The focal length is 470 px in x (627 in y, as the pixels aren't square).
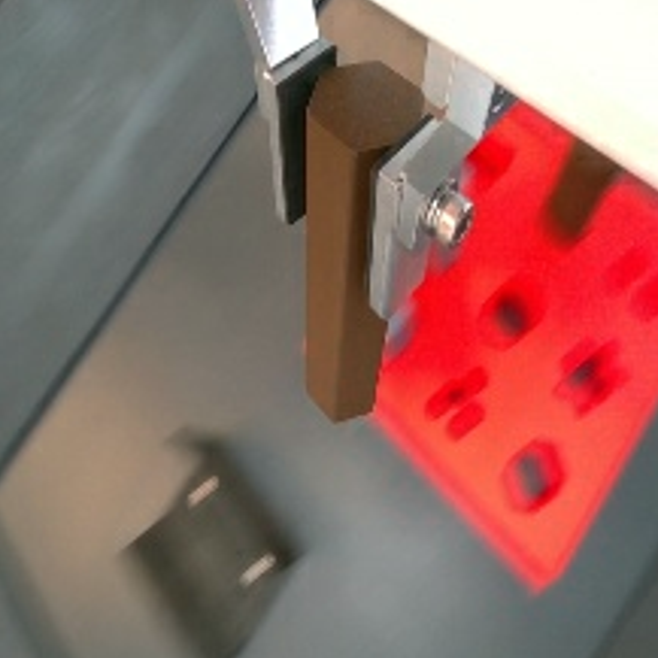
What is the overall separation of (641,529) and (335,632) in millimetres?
256

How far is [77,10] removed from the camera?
1.452 ft

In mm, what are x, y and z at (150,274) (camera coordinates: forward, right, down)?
(508, -193, -44)

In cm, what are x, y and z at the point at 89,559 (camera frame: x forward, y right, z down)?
(46.7, -23.9, 17.3)

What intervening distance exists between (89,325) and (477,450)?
1.321 ft

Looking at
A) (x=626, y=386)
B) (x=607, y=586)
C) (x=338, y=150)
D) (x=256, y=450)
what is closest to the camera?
(x=338, y=150)

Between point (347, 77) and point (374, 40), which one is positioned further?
point (374, 40)

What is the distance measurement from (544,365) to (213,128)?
370 mm

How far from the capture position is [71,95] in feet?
1.490

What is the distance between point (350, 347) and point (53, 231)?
429 millimetres

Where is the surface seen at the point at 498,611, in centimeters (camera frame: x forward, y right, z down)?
(38.3, 13.8, 17.2)

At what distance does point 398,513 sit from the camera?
412 mm

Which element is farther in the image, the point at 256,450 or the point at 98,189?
the point at 98,189

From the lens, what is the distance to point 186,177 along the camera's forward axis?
1.661 ft

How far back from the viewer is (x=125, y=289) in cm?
51.1

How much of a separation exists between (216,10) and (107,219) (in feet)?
0.649

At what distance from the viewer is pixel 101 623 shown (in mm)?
453

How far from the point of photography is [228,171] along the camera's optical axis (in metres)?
0.510

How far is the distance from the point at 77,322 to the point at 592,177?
482 mm

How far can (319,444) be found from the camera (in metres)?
0.438

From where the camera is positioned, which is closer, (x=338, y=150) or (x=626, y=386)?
(x=338, y=150)

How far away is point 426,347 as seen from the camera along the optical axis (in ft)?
1.257

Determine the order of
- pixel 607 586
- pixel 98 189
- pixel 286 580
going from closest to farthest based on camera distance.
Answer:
pixel 607 586 → pixel 286 580 → pixel 98 189
